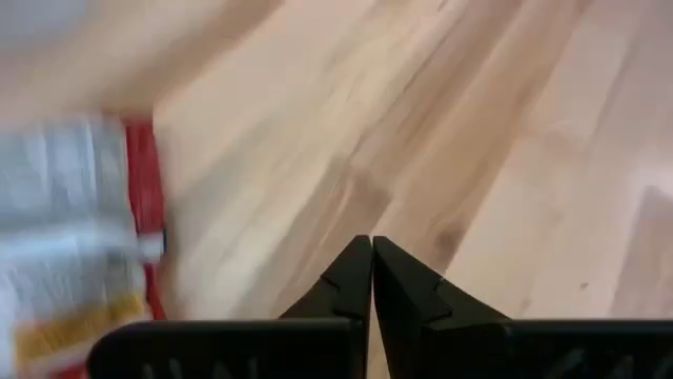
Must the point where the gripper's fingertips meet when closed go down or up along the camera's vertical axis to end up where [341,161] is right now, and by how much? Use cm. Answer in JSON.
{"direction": "up", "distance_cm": 3.7}

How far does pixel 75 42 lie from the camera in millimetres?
186

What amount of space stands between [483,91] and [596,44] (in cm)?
13.2

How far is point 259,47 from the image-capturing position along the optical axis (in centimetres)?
21.0

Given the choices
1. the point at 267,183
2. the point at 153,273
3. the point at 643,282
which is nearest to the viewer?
the point at 153,273

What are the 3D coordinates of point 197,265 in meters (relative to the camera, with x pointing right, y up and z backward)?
(-0.067, -0.035, -0.160)

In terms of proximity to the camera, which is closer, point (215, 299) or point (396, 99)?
point (215, 299)

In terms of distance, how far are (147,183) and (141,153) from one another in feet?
0.05

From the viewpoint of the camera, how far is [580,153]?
0.23 meters

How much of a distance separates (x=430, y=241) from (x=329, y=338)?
0.16m

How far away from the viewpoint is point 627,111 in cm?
25.8

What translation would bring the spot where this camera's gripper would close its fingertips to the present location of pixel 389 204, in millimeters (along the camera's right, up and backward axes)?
(18, 12, -82)

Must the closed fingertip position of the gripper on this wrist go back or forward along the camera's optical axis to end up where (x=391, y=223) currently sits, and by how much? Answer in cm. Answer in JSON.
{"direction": "forward", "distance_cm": 7.9}

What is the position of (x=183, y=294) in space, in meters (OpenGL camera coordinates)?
(-0.072, -0.047, -0.155)

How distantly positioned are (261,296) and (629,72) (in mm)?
331

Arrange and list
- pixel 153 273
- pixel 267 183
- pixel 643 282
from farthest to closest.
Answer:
pixel 643 282
pixel 267 183
pixel 153 273

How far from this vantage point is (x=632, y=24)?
299mm

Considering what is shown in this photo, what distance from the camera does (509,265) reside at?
19.4 cm

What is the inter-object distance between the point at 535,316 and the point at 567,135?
0.13 metres

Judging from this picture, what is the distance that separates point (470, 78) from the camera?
23.7 centimetres

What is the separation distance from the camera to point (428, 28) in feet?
0.81

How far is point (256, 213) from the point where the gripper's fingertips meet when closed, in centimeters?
8.5

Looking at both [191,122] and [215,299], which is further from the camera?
[191,122]

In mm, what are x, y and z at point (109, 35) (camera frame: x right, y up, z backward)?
(-131, 90, -192)

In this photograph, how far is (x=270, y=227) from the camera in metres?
0.17

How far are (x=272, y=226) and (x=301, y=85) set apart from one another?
0.293ft

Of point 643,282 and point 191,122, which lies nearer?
point 191,122
